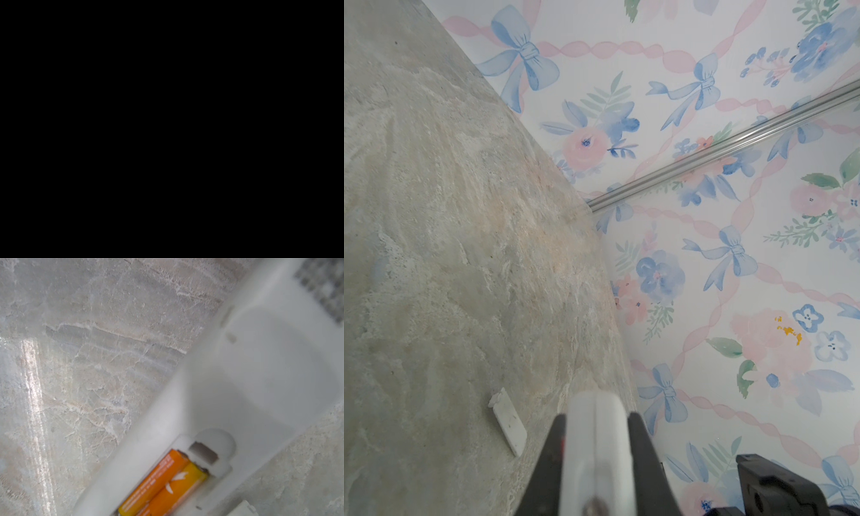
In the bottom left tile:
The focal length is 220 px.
point x=150, y=430 depth estimate: 7.5cm.
dist the batteries seen at x=163, y=485 to the white remote control seen at x=257, y=378: 5.1cm.
closer one (the white remote control seen at x=257, y=378, point x=13, y=289): The white remote control seen at x=257, y=378.
depth order the batteries seen at x=163, y=485 vs point x=80, y=270 - farther: Point x=80, y=270.
point-to-point distance point x=226, y=293–point x=36, y=505: 24.7cm.
point x=226, y=293 camera range: 21.6cm.
